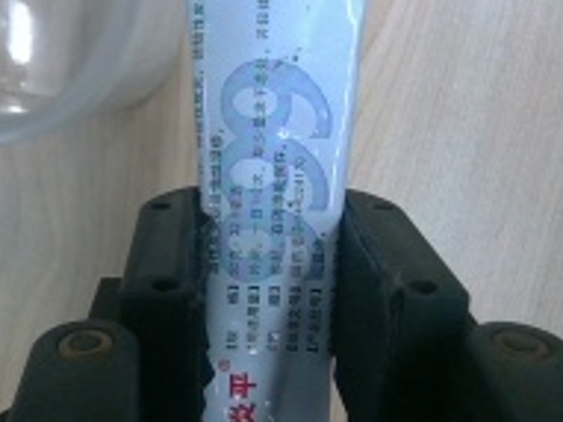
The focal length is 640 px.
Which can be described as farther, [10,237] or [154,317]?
[10,237]

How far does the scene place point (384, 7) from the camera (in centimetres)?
22.2

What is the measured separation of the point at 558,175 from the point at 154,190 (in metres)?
0.141

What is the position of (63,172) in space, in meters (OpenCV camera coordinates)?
(-0.081, -0.014, 0.229)

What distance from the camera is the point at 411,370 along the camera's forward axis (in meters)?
0.079

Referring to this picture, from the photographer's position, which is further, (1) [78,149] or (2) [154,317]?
(1) [78,149]

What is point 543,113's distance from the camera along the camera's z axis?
22.9cm

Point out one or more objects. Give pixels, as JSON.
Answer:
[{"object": "white ointment tube", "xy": [272, 211]}]

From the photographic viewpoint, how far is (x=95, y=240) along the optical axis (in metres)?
0.233

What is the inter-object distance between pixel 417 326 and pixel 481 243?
0.168 m

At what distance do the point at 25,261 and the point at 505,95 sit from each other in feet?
0.600

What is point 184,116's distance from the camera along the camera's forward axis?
0.226 m

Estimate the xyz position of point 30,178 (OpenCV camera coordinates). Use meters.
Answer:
(-0.094, -0.012, 0.229)

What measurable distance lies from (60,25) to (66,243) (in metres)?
0.079

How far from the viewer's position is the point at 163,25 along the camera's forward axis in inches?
8.70

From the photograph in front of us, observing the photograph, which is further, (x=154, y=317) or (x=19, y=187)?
(x=19, y=187)

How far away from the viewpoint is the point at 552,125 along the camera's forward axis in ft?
0.755

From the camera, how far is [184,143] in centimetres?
22.7
